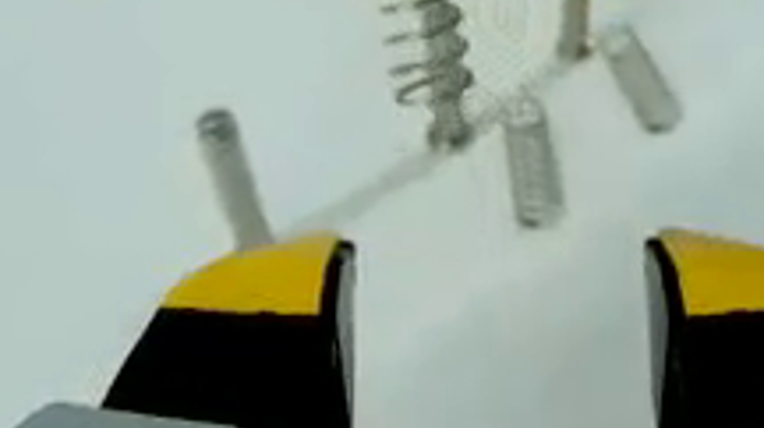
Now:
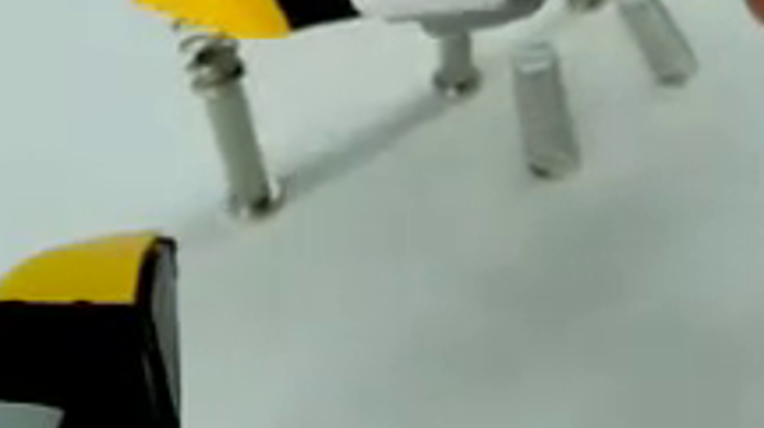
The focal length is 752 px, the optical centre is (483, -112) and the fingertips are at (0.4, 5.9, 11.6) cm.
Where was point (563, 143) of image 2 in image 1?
[550, 193]
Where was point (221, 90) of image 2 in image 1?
[220, 153]
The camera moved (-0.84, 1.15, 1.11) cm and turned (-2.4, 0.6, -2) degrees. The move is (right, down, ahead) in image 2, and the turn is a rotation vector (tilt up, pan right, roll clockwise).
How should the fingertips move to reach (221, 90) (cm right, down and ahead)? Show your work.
Same point in image 1: (220, 153)
Lens distortion: too large to triangulate
Estimated depth ≈ 18.0 cm
Right of the camera ≈ -6.7 cm
Down from the camera ≈ 5.2 cm
Offset = (right, down, depth) - fingertips = (-6.7, 5.2, 18.0) - (0.4, 5.9, 11.6) = (-7.1, -0.7, 6.4) cm
Between the fingers? no
